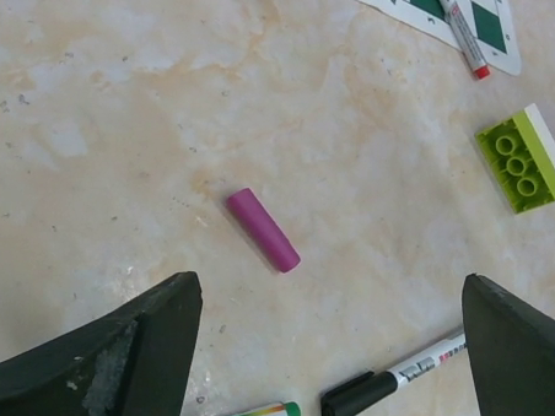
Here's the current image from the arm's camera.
Query: Where in the image do you see the black-capped marker, and how far from the camera (in inches)?
Result: (387, 383), 9.7 inches
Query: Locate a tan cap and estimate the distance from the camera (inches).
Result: not visible
Query: How much reach is still needed along the approach axis to get level with the small magenta cap near (263, 228)? Use inches. Digits only.
Result: 2.6
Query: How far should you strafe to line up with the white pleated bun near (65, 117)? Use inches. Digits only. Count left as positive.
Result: no white pleated bun in view
